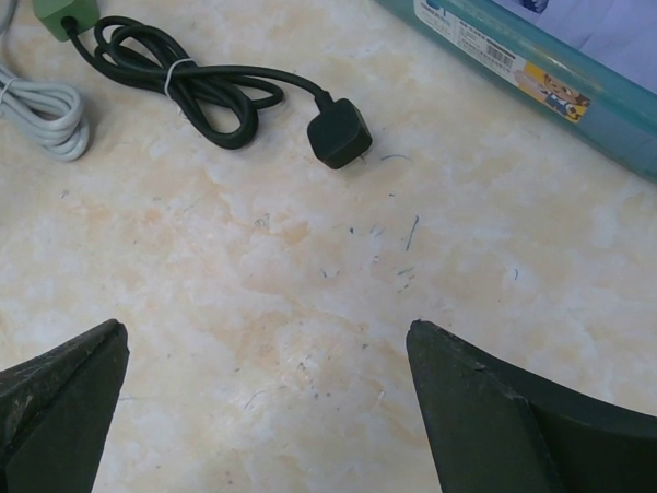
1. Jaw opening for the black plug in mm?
about 37 millimetres
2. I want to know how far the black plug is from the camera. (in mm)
about 293 millimetres
